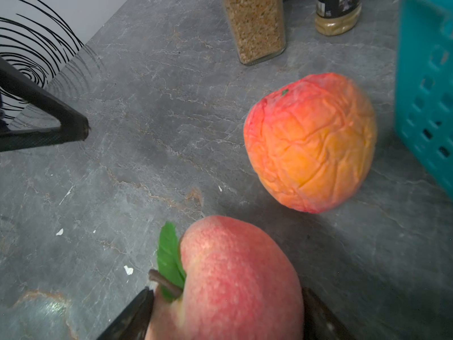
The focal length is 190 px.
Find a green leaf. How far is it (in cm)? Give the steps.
Location: (170, 265)
Endpoints: (162, 227), (174, 283)
Apparent size = sqrt((174 - 162)^2 + (283 - 227)^2) = 57 px
Real size ≈ 3.0 cm
Depth = focal length * real size / apparent size = 190 * 3.0 / 57 = 10.0 cm
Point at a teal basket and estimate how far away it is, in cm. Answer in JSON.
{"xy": [449, 78], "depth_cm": 6.9}
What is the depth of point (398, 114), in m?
0.114
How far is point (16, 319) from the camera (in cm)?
19.2
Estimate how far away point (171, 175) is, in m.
0.191
